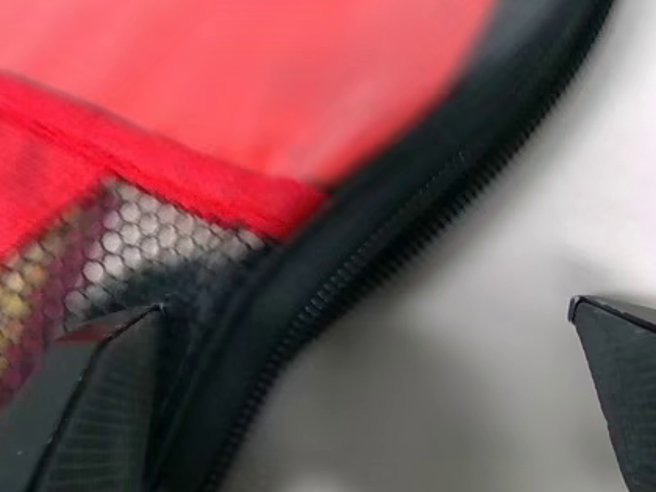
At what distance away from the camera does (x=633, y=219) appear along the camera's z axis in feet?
0.362

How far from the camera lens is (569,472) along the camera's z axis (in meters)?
0.099

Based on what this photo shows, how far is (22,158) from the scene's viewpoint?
0.397 feet

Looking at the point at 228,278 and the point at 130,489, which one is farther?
the point at 228,278

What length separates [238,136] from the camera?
0.386ft

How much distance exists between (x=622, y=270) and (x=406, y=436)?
1.86 inches

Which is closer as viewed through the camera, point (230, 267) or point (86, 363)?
point (86, 363)

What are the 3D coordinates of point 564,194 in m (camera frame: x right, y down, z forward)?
(0.043, -0.009, 0.114)

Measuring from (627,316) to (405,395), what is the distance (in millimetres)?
39

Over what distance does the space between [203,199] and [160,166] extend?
0.012 m

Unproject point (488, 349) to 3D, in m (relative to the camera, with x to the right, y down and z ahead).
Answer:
(0.028, 0.018, 0.108)

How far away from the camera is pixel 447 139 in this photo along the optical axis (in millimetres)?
108

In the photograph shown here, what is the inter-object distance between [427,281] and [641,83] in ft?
0.181

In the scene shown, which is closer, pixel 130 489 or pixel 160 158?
pixel 130 489

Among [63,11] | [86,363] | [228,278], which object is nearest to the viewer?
[86,363]

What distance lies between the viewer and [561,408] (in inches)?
4.04

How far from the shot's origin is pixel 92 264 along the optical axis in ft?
0.352

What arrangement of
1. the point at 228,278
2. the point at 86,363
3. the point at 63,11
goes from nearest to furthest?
the point at 86,363 → the point at 228,278 → the point at 63,11

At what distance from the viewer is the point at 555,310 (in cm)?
10.8

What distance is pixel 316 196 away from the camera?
0.352 feet

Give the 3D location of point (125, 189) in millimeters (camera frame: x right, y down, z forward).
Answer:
(-37, -10, 111)

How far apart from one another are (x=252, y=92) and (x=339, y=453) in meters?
0.068

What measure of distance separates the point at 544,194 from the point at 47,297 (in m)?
0.091
